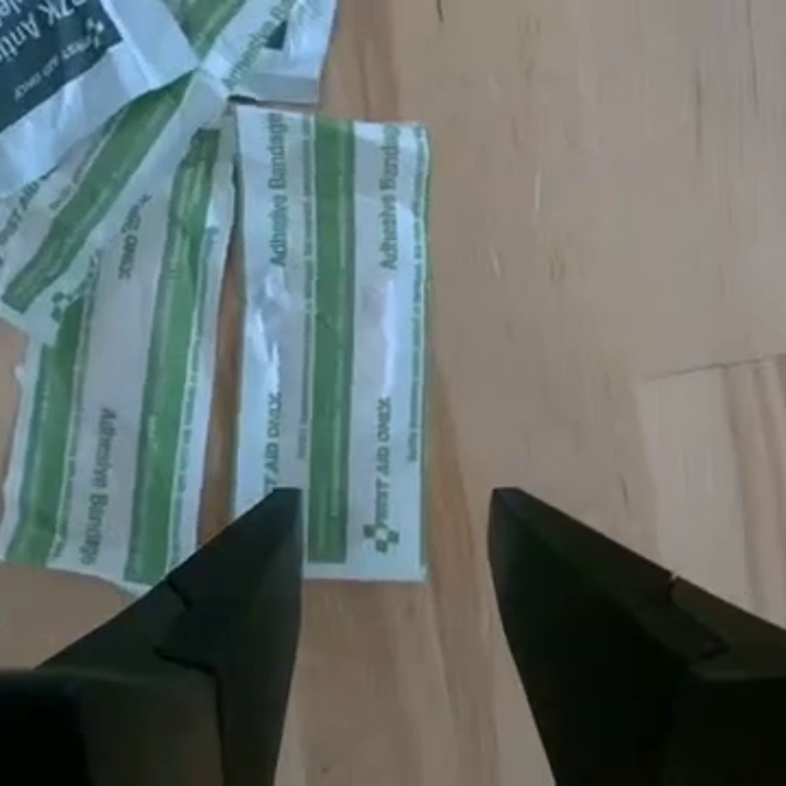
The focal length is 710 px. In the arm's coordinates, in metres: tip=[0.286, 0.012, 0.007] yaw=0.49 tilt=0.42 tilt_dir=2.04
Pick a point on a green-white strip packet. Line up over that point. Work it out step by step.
Green-white strip packet: pixel (332, 407)
Spot straight below the gripper: (397, 504)
Offset right in the picture ~ -0.012 m
Offset up in the picture ~ 0.018 m
Picture right, in the arm's axes = (cos(yaw), sin(yaw)) = (cos(0.49), sin(0.49)) = (0.882, 0.471)
Picture up, in the arm's axes = (-sin(yaw), cos(yaw)) = (-0.471, 0.882)
Move = offset right * picture right + offset up * picture up = -0.012 * (0.882, 0.471) + 0.018 * (-0.471, 0.882) = (-0.019, 0.010) m
New position = tip + move = (0.286, 0.012) + (-0.019, 0.010) = (0.267, 0.022) m
Length of the move = sqrt((-0.019)**2 + 0.010**2) = 0.021 m
Lined up already (within 0.02 m)? 0.021 >= 0.02, so no
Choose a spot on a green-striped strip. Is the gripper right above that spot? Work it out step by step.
Green-striped strip: pixel (332, 352)
Spot straight below the gripper: (397, 504)
Offset right in the picture ~ -0.011 m
Offset up in the picture ~ 0.028 m
Picture right, in the arm's axes = (cos(yaw), sin(yaw)) = (cos(0.49), sin(0.49)) = (0.882, 0.471)
Picture up, in the arm's axes = (-sin(yaw), cos(yaw)) = (-0.471, 0.882)
Move = offset right * picture right + offset up * picture up = -0.011 * (0.882, 0.471) + 0.028 * (-0.471, 0.882) = (-0.023, 0.020) m
New position = tip + move = (0.286, 0.012) + (-0.023, 0.020) = (0.263, 0.032) m
Length of the move = sqrt((-0.023)**2 + 0.020**2) = 0.030 m
Lined up (within 0.02 m)? 0.030 >= 0.02, so no
